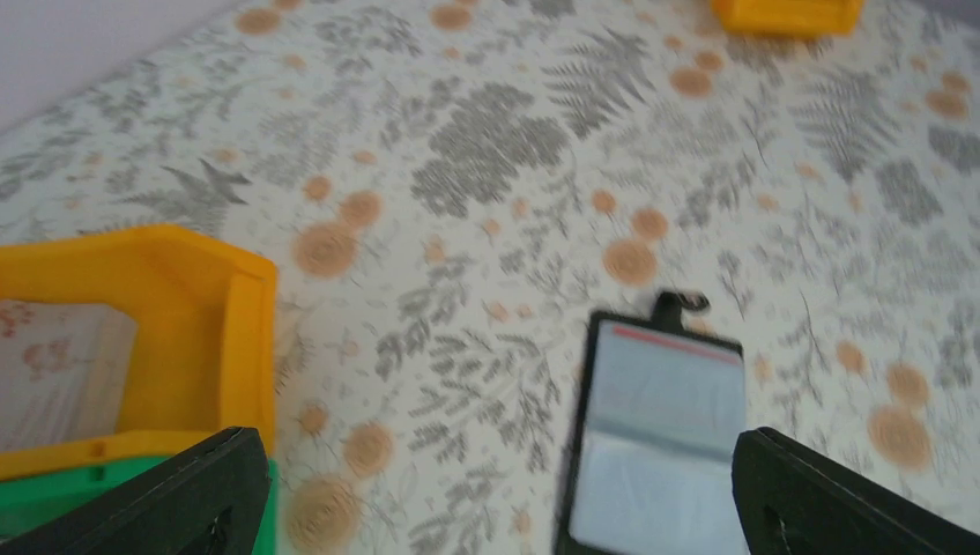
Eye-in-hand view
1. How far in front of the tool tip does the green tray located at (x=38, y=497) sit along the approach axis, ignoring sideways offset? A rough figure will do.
71 millimetres.
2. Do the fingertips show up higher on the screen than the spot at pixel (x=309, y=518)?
Yes.
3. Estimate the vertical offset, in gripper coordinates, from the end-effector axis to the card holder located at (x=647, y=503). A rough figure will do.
166 millimetres down.
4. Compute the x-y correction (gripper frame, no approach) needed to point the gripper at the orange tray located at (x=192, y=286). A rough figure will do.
188 millimetres to the left, 62 millimetres down.
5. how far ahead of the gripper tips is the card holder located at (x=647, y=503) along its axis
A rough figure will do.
132 millimetres.
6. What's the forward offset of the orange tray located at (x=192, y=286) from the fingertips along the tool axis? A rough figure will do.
198 millimetres.
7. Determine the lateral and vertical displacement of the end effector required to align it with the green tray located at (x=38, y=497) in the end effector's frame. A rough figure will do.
188 millimetres to the left, 96 millimetres down.
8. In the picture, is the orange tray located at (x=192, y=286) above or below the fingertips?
Above.
